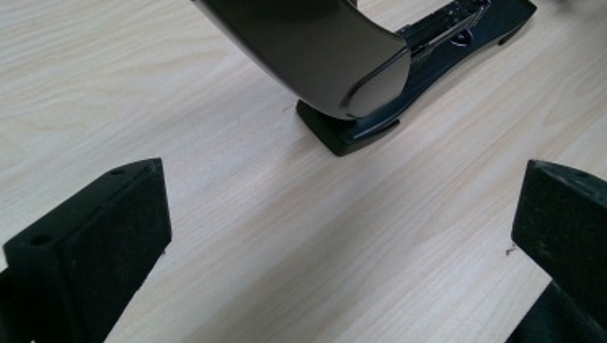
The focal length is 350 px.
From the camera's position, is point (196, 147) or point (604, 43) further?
point (604, 43)

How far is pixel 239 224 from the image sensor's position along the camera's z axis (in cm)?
18.7

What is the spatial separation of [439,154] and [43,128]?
0.758ft

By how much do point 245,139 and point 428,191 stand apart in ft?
0.37

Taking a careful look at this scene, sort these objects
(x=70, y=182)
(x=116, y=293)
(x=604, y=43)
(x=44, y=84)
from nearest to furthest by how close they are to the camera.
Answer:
(x=116, y=293)
(x=70, y=182)
(x=44, y=84)
(x=604, y=43)

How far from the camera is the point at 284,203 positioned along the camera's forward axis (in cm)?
19.6

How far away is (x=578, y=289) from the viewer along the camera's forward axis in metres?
0.07

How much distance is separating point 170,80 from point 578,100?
30.0 cm

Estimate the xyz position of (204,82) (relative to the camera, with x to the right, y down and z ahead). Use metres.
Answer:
(-0.061, -0.055, 0.222)

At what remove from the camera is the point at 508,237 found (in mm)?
207

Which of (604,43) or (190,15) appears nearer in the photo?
(190,15)

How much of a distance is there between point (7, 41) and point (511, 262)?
324mm

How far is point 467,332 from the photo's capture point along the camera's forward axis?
18.0 centimetres

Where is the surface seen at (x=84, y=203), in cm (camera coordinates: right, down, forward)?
(-4.2, 0.6, 6.9)

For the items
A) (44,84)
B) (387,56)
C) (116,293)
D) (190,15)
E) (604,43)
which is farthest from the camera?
(604,43)

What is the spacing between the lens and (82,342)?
0.06 meters

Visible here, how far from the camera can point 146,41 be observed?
0.751ft

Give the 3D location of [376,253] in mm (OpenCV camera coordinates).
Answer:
(40, 45, 191)

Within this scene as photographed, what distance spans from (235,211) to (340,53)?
110mm

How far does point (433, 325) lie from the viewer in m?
0.18

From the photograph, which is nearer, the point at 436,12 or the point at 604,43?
the point at 436,12

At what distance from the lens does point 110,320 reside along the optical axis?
7.0 cm
